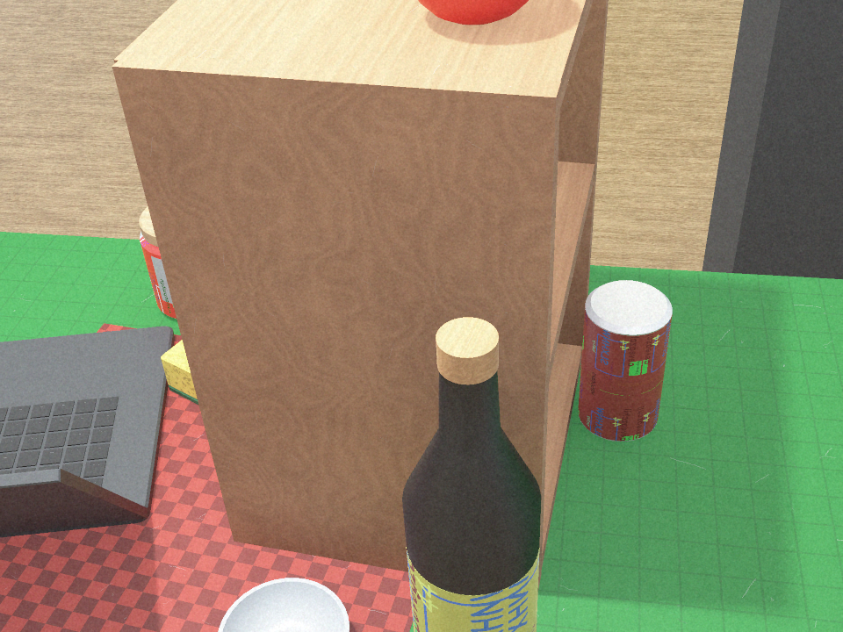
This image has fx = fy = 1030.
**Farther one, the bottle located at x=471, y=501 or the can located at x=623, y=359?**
The can

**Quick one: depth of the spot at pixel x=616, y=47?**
Approximately 140.3 inches

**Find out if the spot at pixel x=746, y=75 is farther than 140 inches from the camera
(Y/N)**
N

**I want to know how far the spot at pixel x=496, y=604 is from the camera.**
Approximately 22.2 inches

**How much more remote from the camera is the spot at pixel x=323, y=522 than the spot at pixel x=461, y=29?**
Approximately 7.4 inches

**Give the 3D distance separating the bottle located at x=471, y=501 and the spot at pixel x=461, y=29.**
Approximately 9.9 inches

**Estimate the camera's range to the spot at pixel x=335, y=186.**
Approximately 21.6 inches

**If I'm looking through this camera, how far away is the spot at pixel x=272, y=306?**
Approximately 24.3 inches

